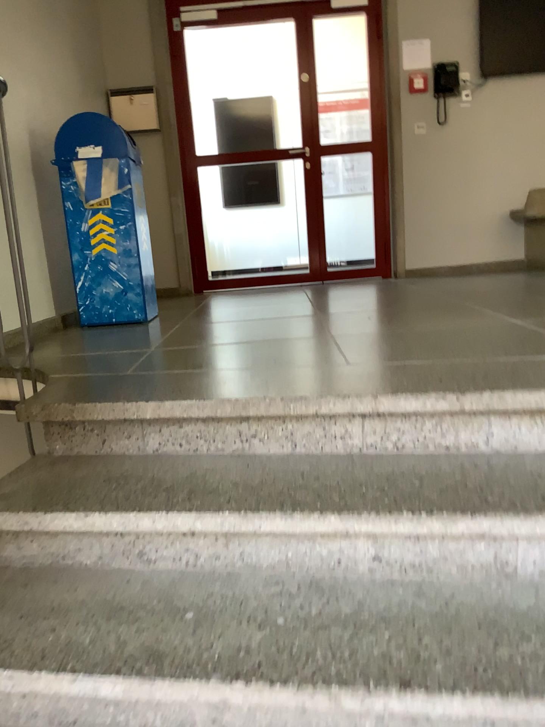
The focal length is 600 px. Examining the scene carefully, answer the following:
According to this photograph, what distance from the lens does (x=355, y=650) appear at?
1078mm

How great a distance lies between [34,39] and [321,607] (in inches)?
127

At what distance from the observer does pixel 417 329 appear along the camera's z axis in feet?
7.53

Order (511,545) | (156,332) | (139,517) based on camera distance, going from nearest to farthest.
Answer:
(511,545) < (139,517) < (156,332)

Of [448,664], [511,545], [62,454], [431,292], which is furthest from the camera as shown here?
[431,292]

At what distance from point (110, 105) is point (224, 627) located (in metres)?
4.54

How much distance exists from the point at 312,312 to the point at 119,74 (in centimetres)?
296

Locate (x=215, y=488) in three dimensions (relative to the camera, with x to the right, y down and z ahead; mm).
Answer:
(-130, 311, 1408)

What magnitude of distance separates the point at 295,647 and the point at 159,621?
0.94 ft

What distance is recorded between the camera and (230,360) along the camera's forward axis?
6.67ft

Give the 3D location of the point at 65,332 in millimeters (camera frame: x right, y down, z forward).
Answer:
(-1048, -118, 3059)

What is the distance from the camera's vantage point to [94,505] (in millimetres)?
1384

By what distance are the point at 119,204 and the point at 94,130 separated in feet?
1.27

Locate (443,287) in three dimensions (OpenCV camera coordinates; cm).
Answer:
(106, -42, 370)

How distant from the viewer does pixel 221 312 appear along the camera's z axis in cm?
330

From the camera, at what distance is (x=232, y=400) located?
1.56 m

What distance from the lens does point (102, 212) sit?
313cm

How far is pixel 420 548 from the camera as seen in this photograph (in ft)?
4.19

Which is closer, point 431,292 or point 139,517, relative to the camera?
point 139,517

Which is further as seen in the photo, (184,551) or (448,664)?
(184,551)

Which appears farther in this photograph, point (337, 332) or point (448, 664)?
point (337, 332)

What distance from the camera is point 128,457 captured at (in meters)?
1.65

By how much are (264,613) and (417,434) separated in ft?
1.95
